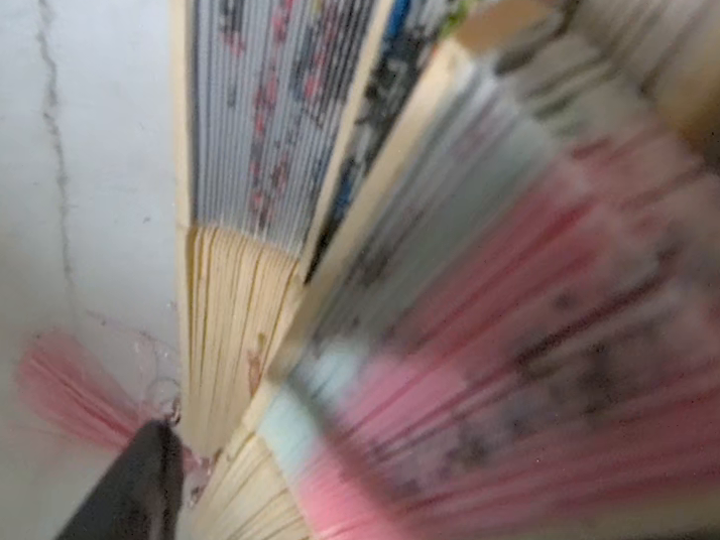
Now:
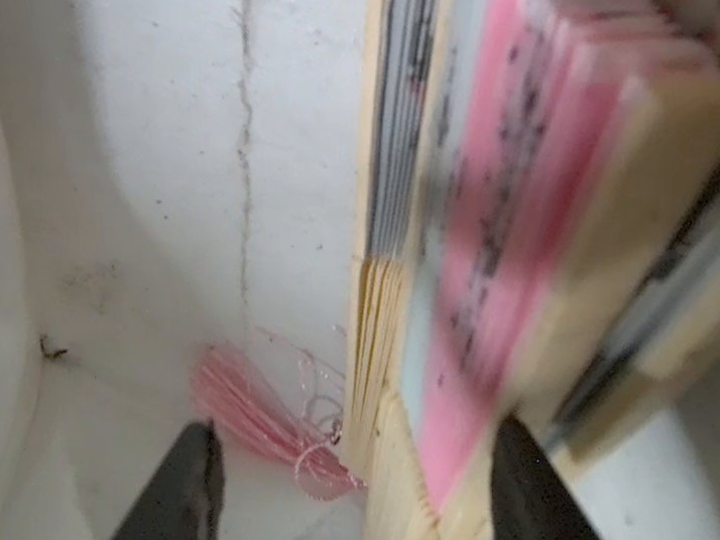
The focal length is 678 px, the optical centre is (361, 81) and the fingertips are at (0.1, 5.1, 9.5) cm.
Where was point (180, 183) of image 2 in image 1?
out of view
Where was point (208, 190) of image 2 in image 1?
[14, 161]
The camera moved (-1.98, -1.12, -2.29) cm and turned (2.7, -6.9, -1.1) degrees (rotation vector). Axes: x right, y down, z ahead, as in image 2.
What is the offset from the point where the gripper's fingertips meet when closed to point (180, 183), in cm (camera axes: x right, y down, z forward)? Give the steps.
In image 1: out of view, so can't triangulate
Depth by eye ~ 17.3 cm
Right of the camera ~ -4.6 cm
Down from the camera ~ 2.4 cm
From the fingertips = (right, down, depth) - fingertips = (-4.6, 2.4, 17.3) - (0.1, 5.1, 9.5) = (-4.7, -2.7, 7.8) cm
Between the fingers? no
